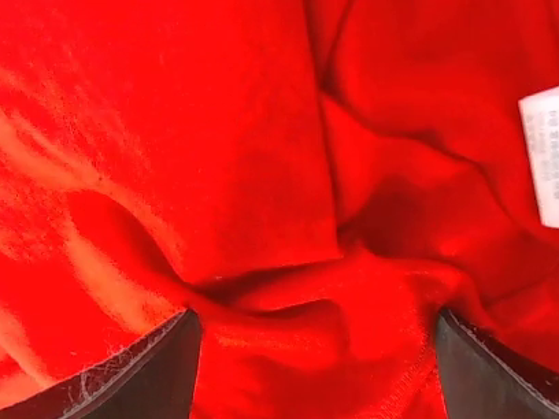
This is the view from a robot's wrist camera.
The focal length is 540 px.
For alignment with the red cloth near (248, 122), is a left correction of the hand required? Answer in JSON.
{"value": true}
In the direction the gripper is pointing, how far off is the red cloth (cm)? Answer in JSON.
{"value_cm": 2.5}
